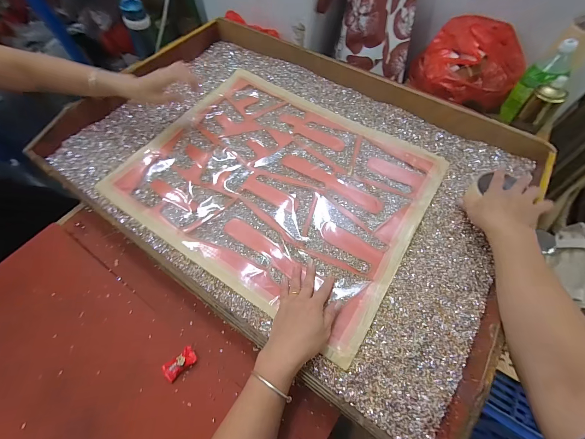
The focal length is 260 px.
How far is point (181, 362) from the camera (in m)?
0.379
